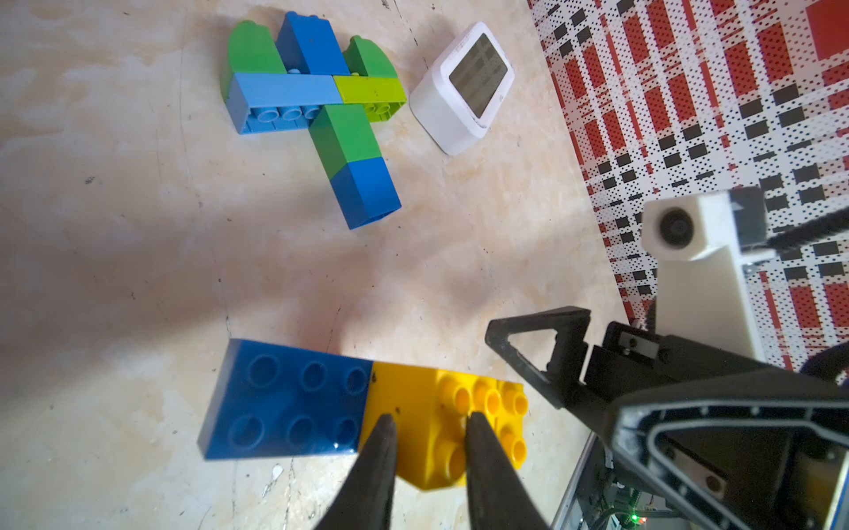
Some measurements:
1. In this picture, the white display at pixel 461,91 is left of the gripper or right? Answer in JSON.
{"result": "right"}
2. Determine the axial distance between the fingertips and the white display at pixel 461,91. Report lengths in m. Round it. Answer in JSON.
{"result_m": 0.26}
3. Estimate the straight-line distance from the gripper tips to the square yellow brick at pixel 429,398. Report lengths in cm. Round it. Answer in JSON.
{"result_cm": 1}
